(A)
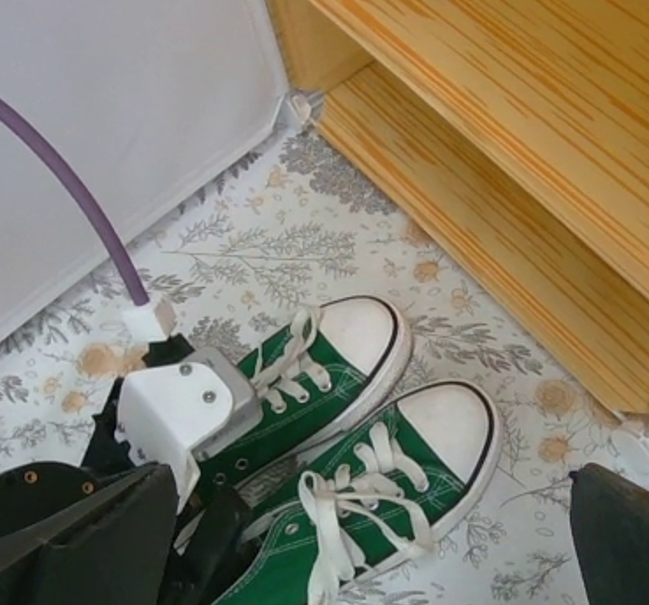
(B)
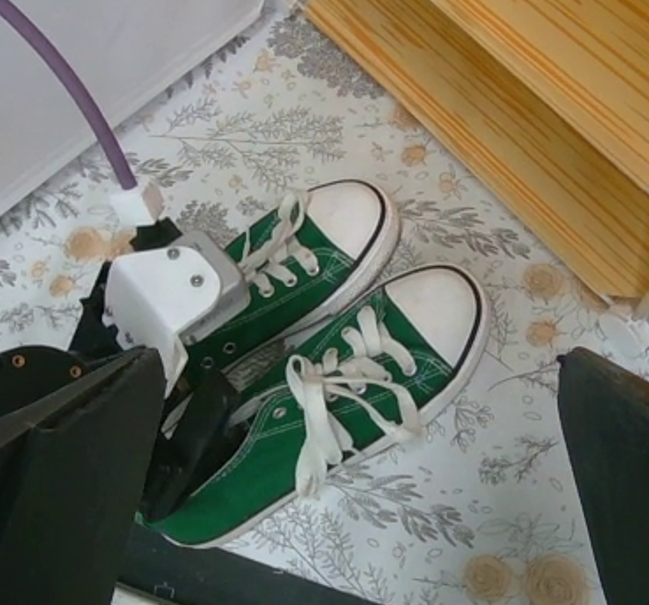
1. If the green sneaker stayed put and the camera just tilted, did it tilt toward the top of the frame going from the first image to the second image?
no
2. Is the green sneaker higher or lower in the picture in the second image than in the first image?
higher
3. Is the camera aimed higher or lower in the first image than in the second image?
higher
